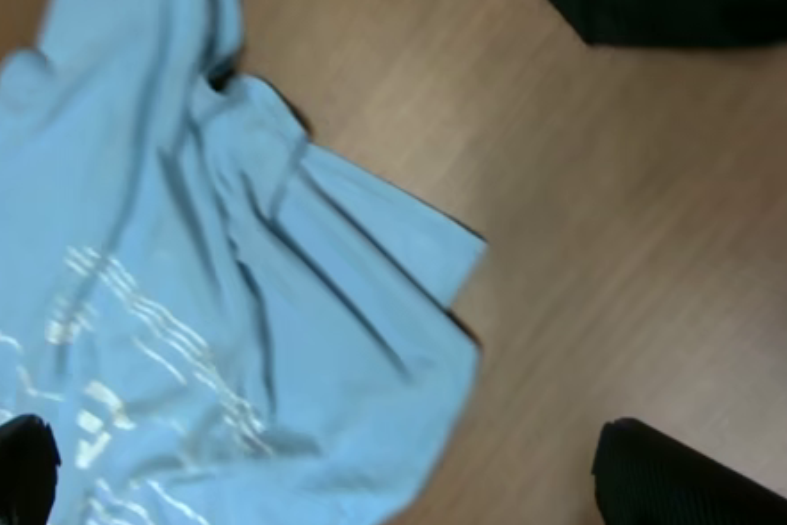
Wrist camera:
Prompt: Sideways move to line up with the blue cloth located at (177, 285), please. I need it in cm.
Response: left 11.1

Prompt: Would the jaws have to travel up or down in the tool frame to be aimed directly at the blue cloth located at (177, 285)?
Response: down

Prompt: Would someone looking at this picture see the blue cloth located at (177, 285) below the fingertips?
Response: no

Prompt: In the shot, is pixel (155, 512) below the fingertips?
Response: yes

